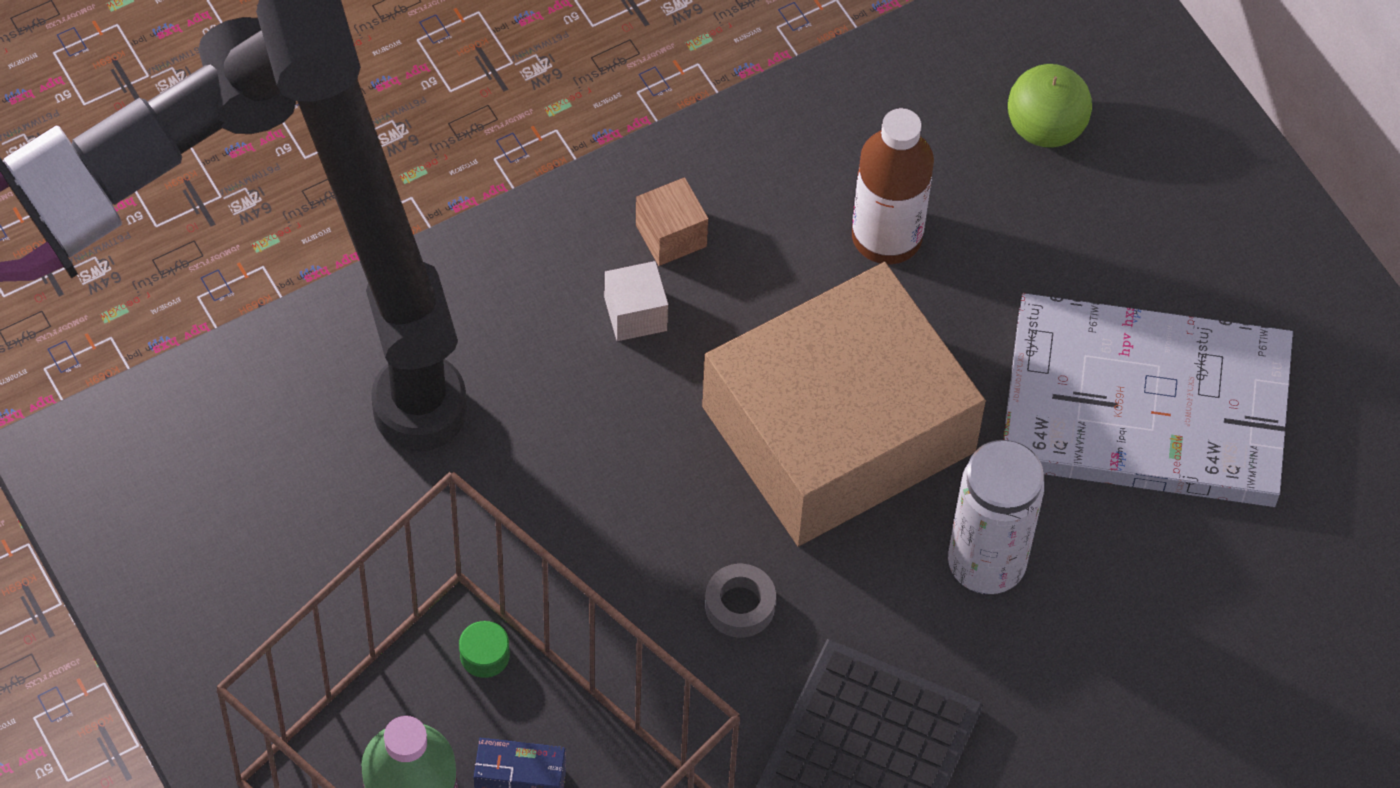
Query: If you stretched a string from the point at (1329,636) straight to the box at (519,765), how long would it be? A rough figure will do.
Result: around 0.6 meters
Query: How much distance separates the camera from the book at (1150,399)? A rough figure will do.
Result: around 2.9 meters
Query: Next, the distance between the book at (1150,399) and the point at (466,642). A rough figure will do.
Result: around 0.6 meters
